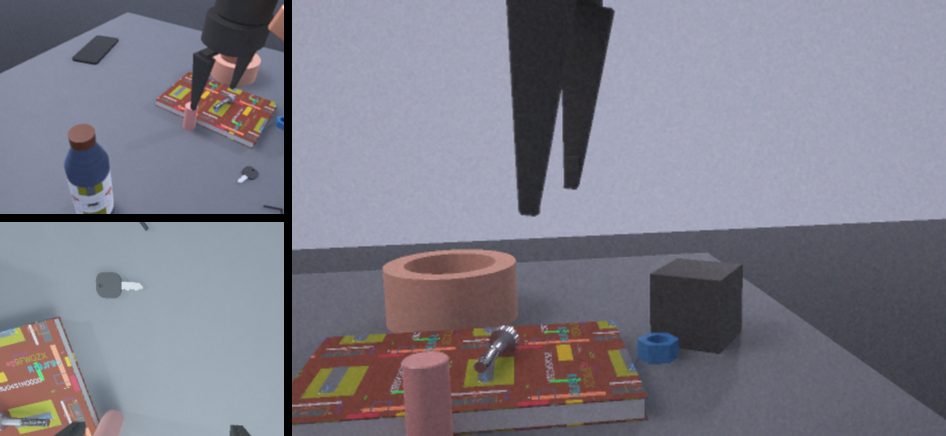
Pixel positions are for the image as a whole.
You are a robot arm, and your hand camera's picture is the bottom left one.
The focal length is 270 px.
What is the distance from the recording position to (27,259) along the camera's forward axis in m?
0.275

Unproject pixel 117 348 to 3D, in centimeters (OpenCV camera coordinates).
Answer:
(-2.3, 2.2, 28.2)

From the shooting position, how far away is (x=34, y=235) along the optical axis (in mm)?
269

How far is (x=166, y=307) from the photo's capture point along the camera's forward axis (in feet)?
0.873

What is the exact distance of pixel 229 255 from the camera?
24.9cm

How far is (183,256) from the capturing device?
0.255 meters

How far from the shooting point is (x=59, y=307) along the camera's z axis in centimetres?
28.0

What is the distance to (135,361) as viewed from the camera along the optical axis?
11.12 inches

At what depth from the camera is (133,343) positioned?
0.913 ft
